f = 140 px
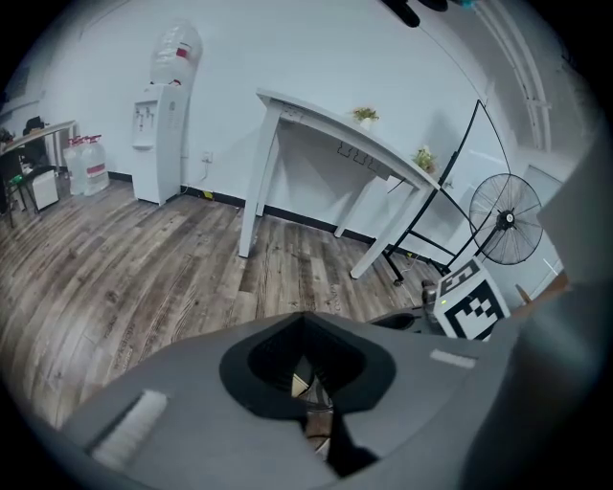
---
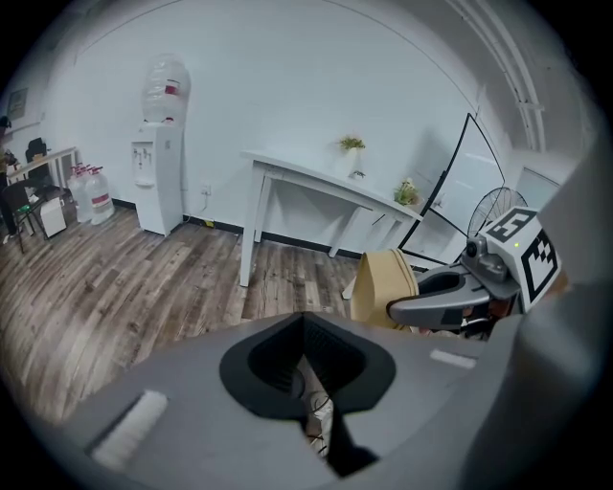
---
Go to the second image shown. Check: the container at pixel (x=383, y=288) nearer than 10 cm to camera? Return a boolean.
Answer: False
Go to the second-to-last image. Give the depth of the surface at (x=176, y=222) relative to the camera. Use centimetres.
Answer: I'd say 78.1 cm.
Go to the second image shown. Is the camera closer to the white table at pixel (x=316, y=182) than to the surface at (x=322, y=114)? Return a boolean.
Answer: True
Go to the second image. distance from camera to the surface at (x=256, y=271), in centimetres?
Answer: Depth: 100.7 cm.
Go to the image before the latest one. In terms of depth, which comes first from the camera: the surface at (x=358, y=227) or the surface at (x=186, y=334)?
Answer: The surface at (x=186, y=334) is in front.
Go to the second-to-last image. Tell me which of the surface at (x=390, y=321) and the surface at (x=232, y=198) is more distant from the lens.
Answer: The surface at (x=232, y=198), I'd say.
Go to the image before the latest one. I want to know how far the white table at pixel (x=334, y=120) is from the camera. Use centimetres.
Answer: Looks like 40.4 cm.
